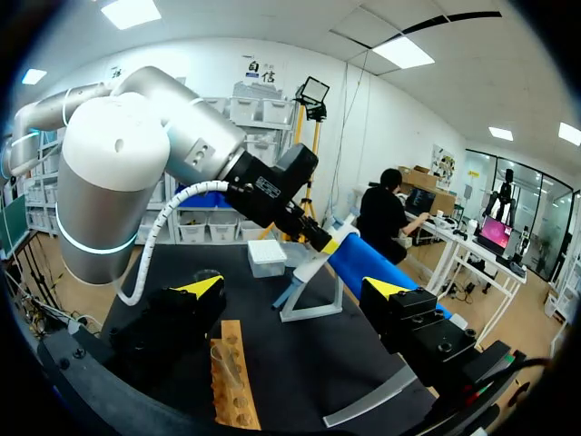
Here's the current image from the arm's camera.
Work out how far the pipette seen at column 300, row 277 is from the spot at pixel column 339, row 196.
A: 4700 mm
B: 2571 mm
B
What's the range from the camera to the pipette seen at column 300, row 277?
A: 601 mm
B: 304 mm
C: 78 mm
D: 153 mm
B
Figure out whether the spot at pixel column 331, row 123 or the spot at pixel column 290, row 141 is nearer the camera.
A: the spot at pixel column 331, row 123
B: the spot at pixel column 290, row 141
B
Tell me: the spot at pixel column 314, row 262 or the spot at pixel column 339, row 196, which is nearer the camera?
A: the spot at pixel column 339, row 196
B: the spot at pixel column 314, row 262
B
